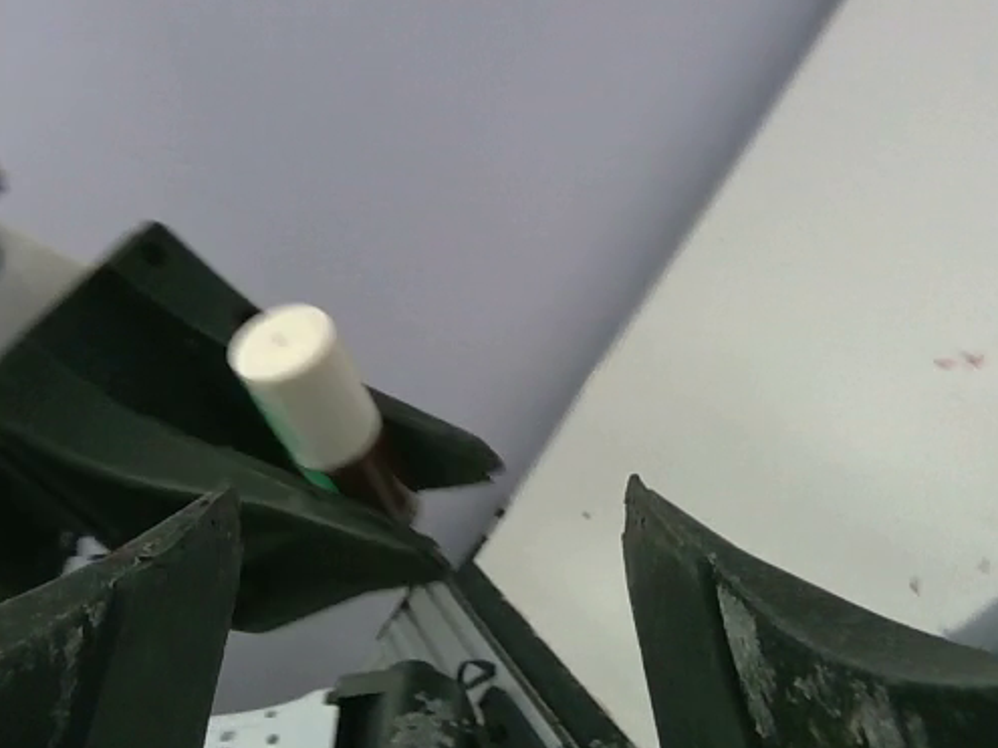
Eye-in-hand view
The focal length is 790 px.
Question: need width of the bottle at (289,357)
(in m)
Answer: ~0.022 m

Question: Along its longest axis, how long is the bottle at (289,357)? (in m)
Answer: ~0.051 m

